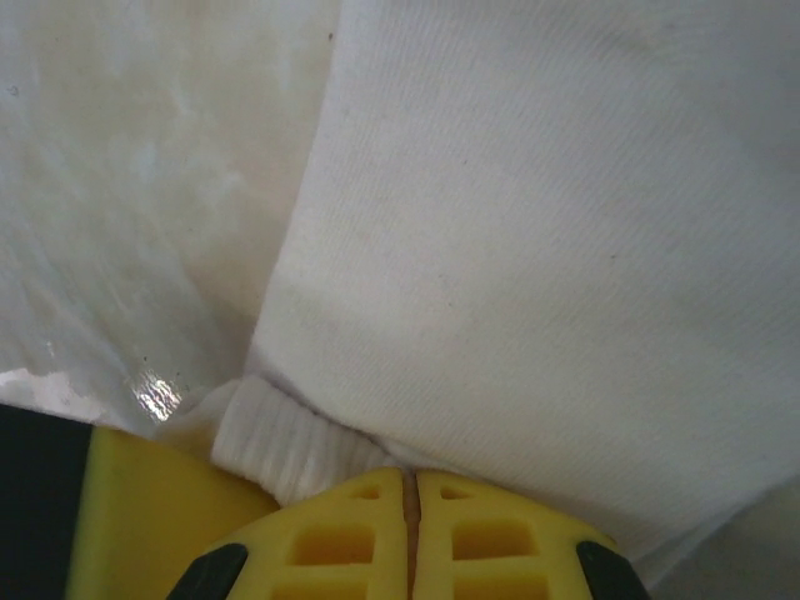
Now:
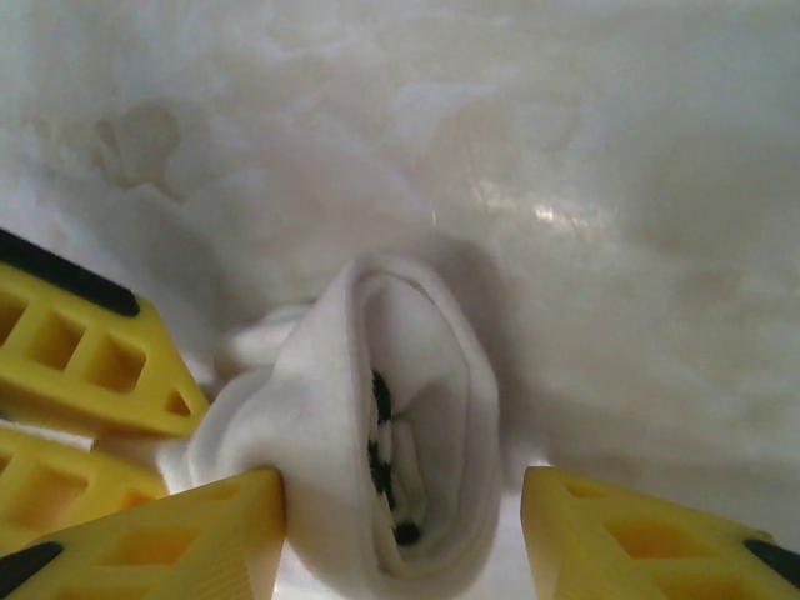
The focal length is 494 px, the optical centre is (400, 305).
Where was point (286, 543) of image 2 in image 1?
moved
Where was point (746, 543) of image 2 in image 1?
on the gripper
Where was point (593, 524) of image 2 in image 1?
on the gripper
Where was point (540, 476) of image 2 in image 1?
on the gripper
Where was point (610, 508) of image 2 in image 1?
on the gripper
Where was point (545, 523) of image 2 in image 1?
on the gripper
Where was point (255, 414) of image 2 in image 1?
moved
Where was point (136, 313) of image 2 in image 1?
moved
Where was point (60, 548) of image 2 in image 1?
on the gripper
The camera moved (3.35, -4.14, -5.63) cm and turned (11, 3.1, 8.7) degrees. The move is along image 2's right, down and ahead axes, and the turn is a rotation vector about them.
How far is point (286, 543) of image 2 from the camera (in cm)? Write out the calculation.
Same point in image 1: it moved, so can't triangulate
Depth ≈ 8.9 cm
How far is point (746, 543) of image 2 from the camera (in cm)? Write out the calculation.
Same point in image 1: it moves with the camera, so can't triangulate
Depth ≈ 6.3 cm
